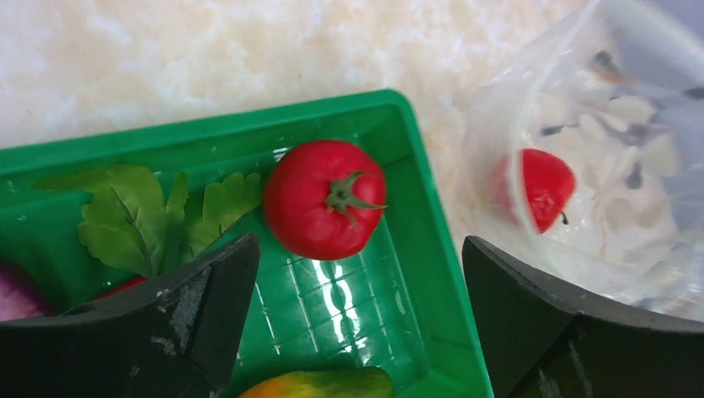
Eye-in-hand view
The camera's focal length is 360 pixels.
Prompt: Moving rightward in the image from the purple onion, is the gripper heading away from or toward the red tomato at column 326, row 184?
(A) away from
(B) toward
Response: B

Prompt: If the purple onion rolls and bumps the leaf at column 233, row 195, does the leaf get pushed left or right as the camera sees it?
(A) left
(B) right
Response: B

Prompt: If the camera may only move in a straight line, which of the purple onion or the leaf is the longer trip to bump?
(A) the leaf
(B) the purple onion
Response: A

Prompt: If a photographer sorted just the purple onion and the leaf into near and far layers, would the leaf go in the foreground or the background?
(A) the background
(B) the foreground
Response: A

Prompt: Suppose a check flags an error unless the leaf sits right of the gripper from the camera's view. Would the check pass?
(A) yes
(B) no
Response: B

